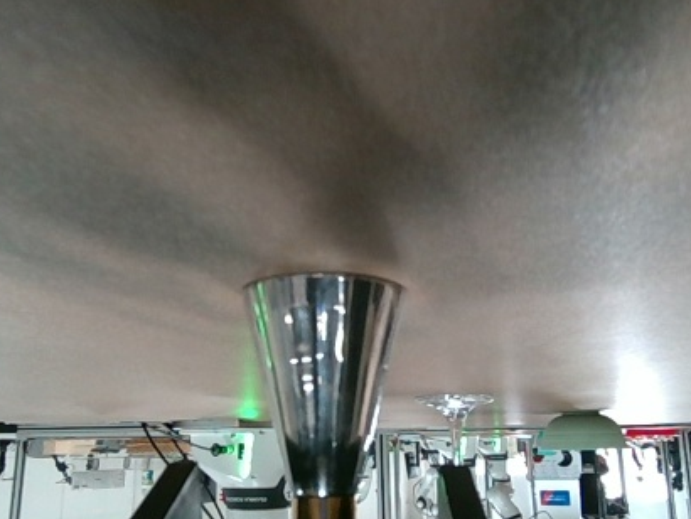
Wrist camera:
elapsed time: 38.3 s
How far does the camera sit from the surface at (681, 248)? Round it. 13 cm.
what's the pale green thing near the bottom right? an upside-down looking bowl
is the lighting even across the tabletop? no, there are shadows and bright glare
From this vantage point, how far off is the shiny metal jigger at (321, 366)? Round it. 15 cm.
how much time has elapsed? 38.3 s
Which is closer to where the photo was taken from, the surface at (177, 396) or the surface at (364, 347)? The surface at (364, 347).
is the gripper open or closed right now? open
